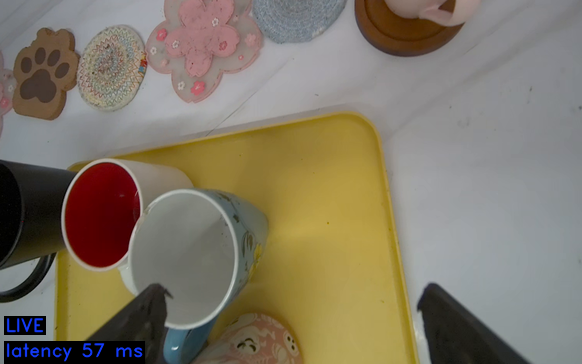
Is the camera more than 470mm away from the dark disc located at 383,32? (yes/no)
No.

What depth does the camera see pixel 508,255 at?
Around 223mm.

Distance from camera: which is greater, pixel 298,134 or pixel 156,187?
Pixel 298,134.

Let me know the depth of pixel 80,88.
Around 327mm.

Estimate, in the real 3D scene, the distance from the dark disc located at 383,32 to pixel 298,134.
Around 125mm.

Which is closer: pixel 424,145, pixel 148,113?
Pixel 424,145.

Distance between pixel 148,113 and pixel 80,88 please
Around 109mm.

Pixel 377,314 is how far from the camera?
Around 244mm.

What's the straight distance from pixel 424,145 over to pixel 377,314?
Around 148mm.

